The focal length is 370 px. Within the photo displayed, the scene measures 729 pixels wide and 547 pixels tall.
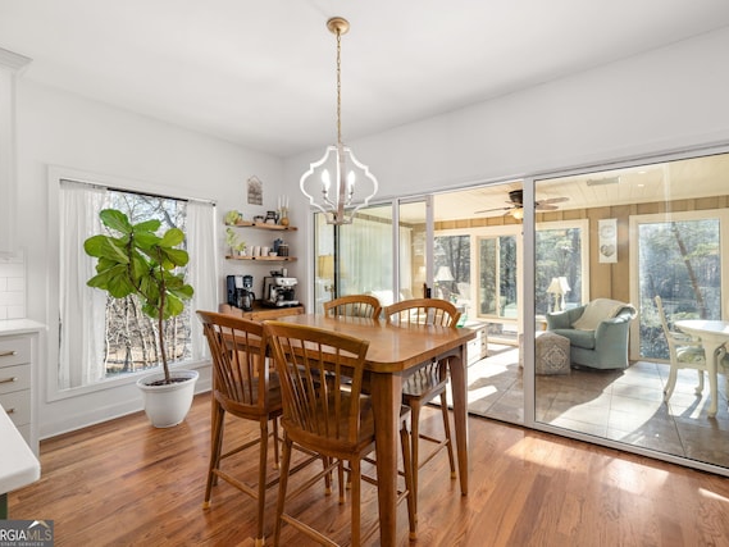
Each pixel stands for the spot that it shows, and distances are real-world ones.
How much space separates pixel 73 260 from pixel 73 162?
2.64 feet

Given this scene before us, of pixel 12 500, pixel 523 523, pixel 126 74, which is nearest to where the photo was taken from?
pixel 523 523

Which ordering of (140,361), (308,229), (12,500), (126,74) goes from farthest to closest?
(308,229)
(140,361)
(126,74)
(12,500)

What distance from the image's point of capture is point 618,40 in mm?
2250

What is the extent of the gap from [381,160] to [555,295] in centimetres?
214

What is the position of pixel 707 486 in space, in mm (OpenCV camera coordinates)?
(2035, 1258, 2065)

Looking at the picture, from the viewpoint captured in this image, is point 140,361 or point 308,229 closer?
point 140,361

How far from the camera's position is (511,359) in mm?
5043

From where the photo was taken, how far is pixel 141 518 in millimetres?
1958

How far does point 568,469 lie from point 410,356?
1.64 m

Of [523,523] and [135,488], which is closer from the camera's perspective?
[523,523]

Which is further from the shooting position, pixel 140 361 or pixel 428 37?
pixel 140 361

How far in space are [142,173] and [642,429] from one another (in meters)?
4.59

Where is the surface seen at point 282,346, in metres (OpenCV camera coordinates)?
(-0.35, 0.32, 1.62)

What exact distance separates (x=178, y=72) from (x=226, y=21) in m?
0.79

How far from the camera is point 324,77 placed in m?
2.78

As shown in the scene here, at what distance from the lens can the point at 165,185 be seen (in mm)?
3621

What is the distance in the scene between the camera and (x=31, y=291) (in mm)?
2937

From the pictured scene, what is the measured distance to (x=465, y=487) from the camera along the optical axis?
2.05 metres

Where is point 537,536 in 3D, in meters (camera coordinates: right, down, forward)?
(0.84, 1.27, 1.73)

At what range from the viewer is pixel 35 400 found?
8.18 feet

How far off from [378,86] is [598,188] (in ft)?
6.08

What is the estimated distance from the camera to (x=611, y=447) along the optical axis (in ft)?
8.28
